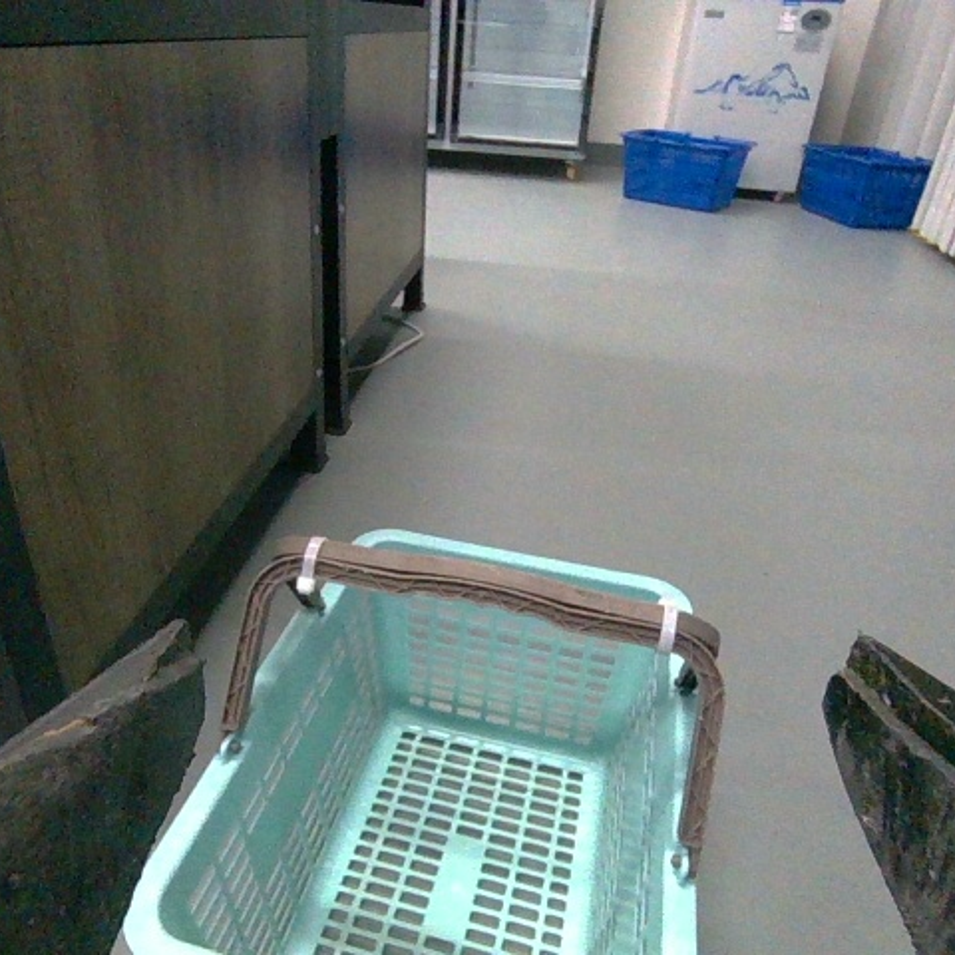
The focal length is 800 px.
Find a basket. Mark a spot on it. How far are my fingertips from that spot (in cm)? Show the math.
Where the fingertips would meet: at (530, 631), depth ≈ 10.2 cm
Basket: at (466, 766), depth ≈ 70.3 cm
Forward = object depth - fingertip depth = 70.3 - 10.2 = 60.1 cm
Right of the fingertips ≈ 0.4 cm
Down from the fingertips ≈ 23.0 cm
Straight-line distance = √(forward² + right² + down²) = √(60.1² + 0.4² + 23.0²) = 64.4 cm
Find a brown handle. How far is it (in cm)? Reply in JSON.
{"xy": [573, 607], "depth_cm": 42.7}
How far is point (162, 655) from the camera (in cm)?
9.2
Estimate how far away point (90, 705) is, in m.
0.080
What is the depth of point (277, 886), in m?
0.546
